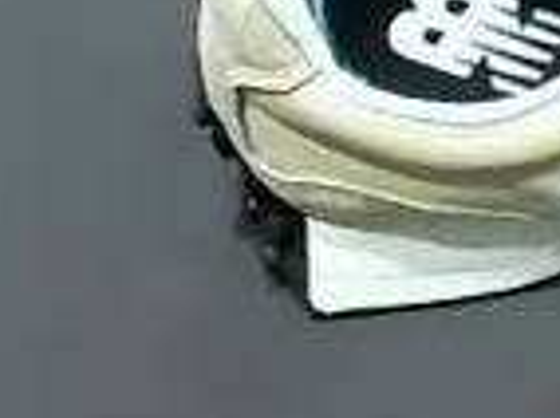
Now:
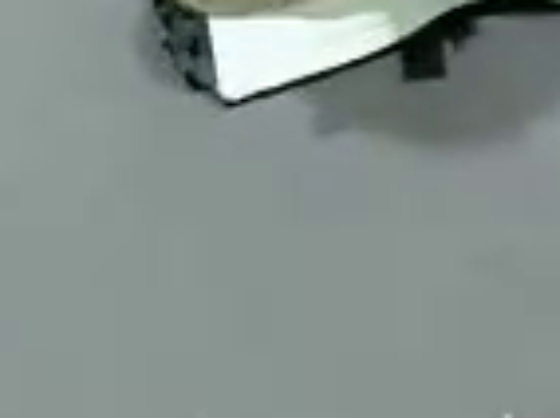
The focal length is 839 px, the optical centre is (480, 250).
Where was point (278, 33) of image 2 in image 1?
[393, 254]
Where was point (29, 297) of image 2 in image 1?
out of view
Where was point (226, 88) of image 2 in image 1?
[318, 298]
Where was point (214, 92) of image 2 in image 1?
[304, 297]
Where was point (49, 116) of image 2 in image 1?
[111, 257]
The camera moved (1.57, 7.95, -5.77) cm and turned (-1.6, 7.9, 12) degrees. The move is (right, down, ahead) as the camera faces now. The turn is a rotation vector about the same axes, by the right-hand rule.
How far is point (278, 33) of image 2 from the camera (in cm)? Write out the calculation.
Match in image 1: (393, 254)
Lens distortion: too large to triangulate
Depth by eye ~ 28.9 cm
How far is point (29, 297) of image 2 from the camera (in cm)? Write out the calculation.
Match in image 1: out of view, so can't triangulate
Depth by eye ~ 27.5 cm
